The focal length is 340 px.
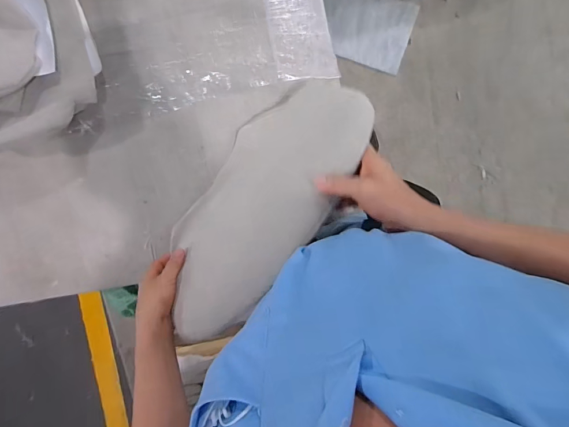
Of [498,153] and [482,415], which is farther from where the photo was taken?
[498,153]

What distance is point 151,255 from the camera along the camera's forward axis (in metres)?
0.668

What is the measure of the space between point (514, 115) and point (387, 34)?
1.839ft

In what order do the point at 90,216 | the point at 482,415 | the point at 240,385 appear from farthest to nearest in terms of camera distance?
1. the point at 90,216
2. the point at 240,385
3. the point at 482,415

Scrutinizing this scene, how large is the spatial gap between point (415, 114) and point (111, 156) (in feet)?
3.641

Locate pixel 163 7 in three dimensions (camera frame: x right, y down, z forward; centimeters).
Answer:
(-22.7, -38.5, 59.7)

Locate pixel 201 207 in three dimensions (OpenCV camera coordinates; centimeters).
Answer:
(-15.9, -1.4, 63.5)

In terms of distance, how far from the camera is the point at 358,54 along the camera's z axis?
129.9 cm

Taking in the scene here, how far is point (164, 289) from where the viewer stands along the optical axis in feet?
1.762

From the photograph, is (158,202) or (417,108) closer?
(158,202)

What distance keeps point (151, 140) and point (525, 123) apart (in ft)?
4.424

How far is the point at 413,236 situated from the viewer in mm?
375

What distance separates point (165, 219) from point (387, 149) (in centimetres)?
97.6

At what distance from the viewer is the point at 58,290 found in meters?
0.693

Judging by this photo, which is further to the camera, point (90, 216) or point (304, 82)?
point (90, 216)

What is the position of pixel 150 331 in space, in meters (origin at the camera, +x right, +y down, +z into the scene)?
(-0.198, 0.171, 0.501)

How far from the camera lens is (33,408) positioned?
1.646m

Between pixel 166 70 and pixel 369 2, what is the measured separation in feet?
3.265

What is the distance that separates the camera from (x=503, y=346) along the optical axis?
0.214 m

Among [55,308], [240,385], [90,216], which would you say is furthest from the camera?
[55,308]

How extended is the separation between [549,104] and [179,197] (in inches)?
54.03

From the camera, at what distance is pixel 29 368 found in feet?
5.301

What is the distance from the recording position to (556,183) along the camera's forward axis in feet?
4.465
